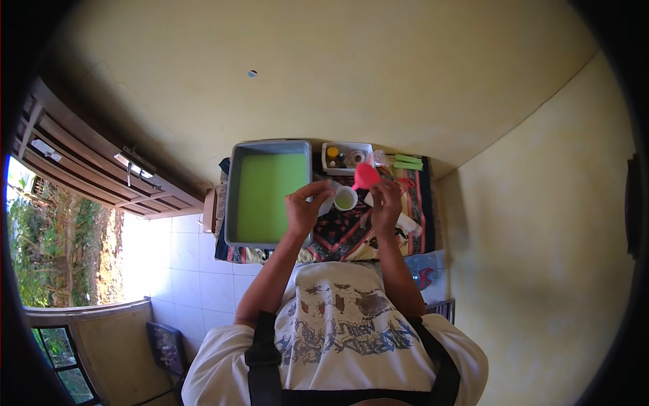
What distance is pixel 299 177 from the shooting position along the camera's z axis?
0.85 metres

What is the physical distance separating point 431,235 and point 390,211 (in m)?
0.48

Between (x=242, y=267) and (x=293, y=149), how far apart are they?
1019mm

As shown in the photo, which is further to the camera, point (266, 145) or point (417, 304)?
point (266, 145)

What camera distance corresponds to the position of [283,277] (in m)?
0.43

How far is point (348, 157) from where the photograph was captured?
0.85 m

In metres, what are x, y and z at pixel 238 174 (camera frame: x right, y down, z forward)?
(-0.348, -0.124, 0.774)

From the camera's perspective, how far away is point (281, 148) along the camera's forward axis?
77.8 centimetres

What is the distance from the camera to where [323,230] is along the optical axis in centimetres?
81.6

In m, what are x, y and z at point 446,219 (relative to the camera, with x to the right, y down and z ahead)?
(0.798, 0.096, 1.207)

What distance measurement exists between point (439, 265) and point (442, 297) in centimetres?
21.9

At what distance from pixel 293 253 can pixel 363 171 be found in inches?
11.13

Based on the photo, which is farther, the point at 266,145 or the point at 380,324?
the point at 266,145

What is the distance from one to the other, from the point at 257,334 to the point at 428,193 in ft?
2.91

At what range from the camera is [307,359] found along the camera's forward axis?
0.21 meters

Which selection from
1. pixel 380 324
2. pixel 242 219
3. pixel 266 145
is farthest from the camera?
pixel 242 219

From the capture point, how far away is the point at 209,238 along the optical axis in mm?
1428

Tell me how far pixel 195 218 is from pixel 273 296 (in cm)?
139.3

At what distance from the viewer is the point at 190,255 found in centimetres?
140.3

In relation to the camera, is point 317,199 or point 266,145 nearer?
point 317,199

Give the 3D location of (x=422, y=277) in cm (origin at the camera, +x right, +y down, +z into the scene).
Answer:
(53.5, 40.2, 101.3)

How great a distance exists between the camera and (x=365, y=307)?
1.176 feet

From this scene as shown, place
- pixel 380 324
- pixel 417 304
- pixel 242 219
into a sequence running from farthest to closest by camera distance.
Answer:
pixel 242 219, pixel 417 304, pixel 380 324
